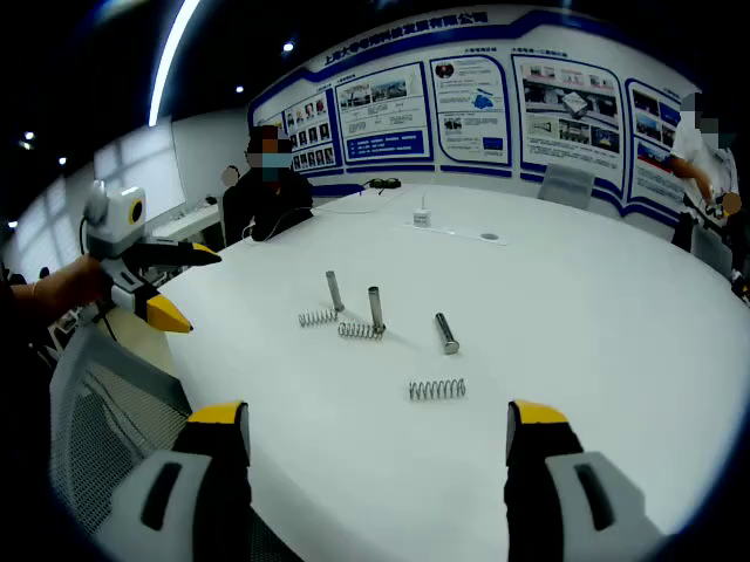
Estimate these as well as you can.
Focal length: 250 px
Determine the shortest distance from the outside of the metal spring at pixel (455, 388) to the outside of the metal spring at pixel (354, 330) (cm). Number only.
7.9

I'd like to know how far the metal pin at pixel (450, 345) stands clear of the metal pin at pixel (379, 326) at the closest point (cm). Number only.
5.9

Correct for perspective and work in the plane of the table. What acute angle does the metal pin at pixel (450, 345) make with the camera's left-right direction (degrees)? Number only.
88

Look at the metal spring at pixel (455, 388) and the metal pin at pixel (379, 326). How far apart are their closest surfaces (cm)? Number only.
8.5

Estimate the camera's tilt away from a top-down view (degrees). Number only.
60

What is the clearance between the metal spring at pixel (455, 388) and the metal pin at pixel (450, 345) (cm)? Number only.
3.3

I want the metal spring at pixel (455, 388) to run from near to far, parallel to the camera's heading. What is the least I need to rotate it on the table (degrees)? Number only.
84

